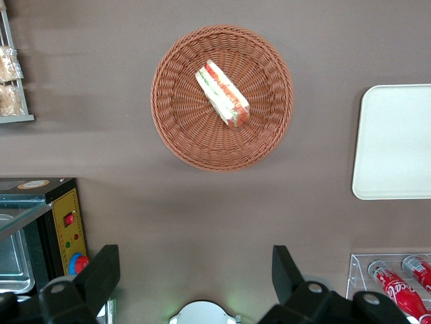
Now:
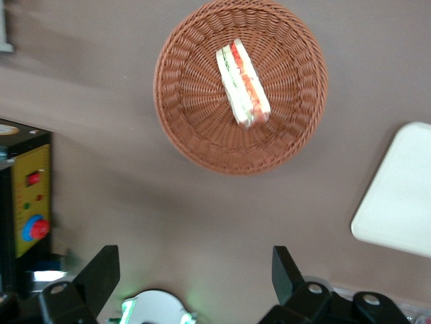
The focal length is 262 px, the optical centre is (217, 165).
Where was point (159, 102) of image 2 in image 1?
[159, 126]
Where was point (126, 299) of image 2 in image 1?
[172, 318]
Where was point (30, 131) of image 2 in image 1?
[59, 180]
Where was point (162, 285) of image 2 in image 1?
[201, 295]
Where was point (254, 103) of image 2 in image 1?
[235, 102]
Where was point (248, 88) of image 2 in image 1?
[226, 93]
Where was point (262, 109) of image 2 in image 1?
[242, 104]
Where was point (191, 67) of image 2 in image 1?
[178, 92]
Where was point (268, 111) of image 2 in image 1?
[247, 105]
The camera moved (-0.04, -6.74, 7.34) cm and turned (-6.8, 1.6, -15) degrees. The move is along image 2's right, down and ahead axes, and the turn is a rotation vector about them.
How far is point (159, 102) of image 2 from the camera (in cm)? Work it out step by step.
Same point in image 1: (159, 126)
Lens distortion: small
With the camera's turn undone = (159, 126) rotated by (6.8, -1.6, 15) degrees = (166, 78)
Shift in y = 78 - 102 = -24 px
Pixels from centre = 78 - 165 = -87 px
Depth = (focal length * move down - pixels from centre * move ahead) / shift = (262 * (-6.74) - (-87) * 7.34) / (-24) = (-1765.88 - (-638.58)) / (-24) = -1127.3 / (-24) = 47.0 cm
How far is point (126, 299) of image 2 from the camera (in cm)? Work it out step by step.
Same point in image 1: (172, 318)
Lens distortion: small
With the camera's turn undone = (172, 318) rotated by (6.8, -1.6, 15) degrees = (135, 263)
Shift in y = 263 - 299 = -36 px
Pixels from centre = 263 - 165 = 98 px
Depth = (focal length * move down - pixels from centre * move ahead) / shift = (262 * (-6.74) - 98 * 7.34) / (-36) = (-1765.88 - 719.32) / (-36) = -2485.2 / (-36) = 69.0 cm
